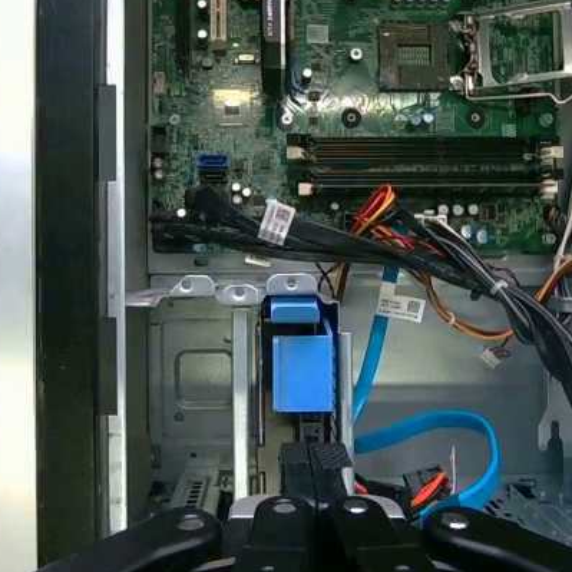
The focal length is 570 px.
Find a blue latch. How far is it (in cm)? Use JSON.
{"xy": [303, 357], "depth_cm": 19.7}
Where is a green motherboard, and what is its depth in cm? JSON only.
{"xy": [331, 106], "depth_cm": 34.0}
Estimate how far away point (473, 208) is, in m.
0.33
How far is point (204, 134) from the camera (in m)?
0.34
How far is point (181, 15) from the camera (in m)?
0.33
